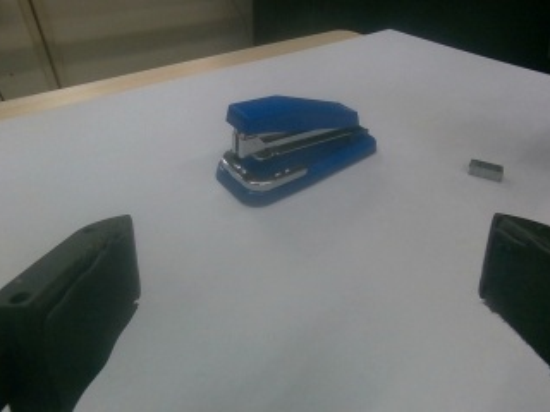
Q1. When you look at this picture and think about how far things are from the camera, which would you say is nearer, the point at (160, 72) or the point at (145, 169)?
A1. point at (145, 169)

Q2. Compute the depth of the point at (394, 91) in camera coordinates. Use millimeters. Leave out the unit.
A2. 419

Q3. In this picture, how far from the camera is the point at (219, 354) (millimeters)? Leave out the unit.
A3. 175

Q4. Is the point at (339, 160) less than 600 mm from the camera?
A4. yes

